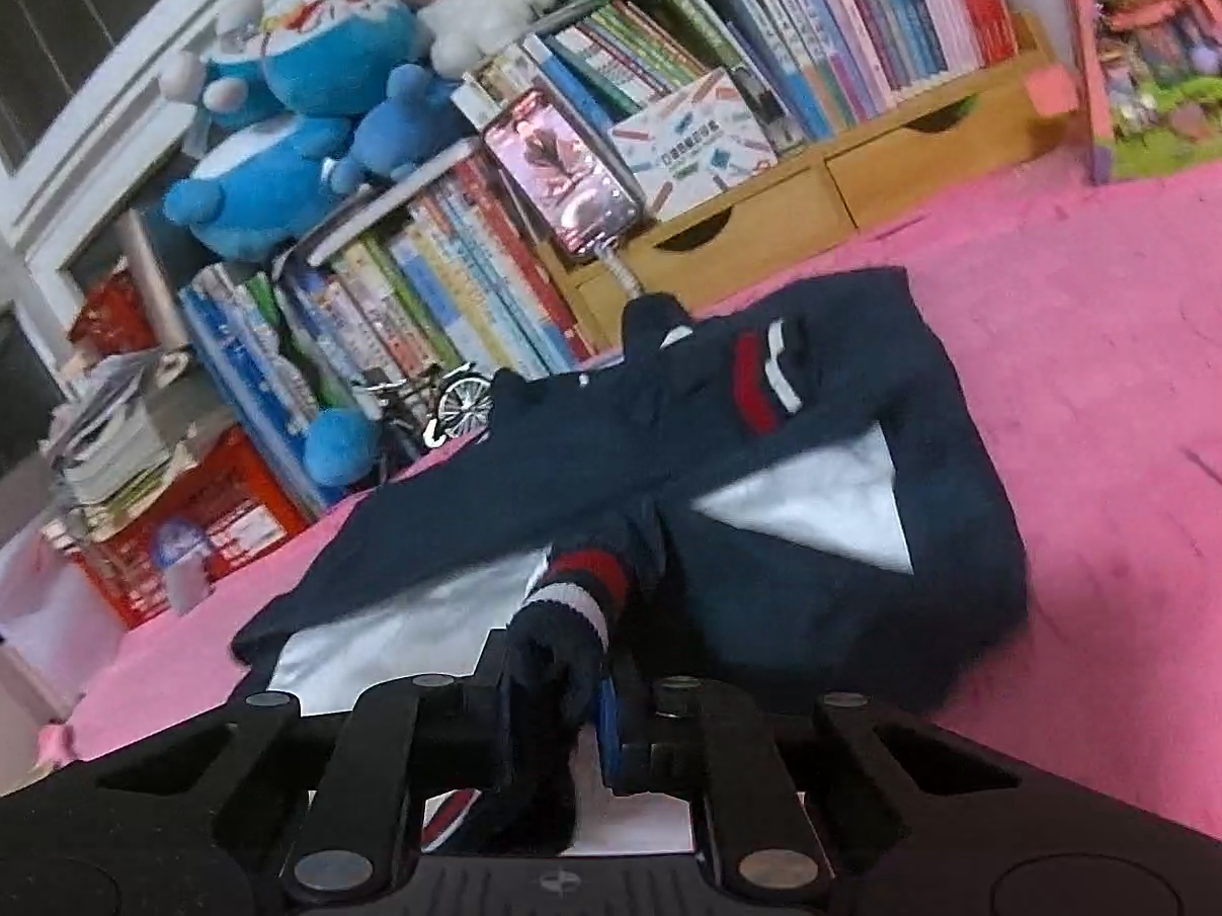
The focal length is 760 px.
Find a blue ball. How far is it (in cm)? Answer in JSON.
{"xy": [342, 441], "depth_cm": 70.4}
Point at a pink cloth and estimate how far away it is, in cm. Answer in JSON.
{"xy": [1152, 345], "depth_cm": 25.8}
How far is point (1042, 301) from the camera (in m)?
0.343
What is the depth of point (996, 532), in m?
0.224
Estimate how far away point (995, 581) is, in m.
0.213
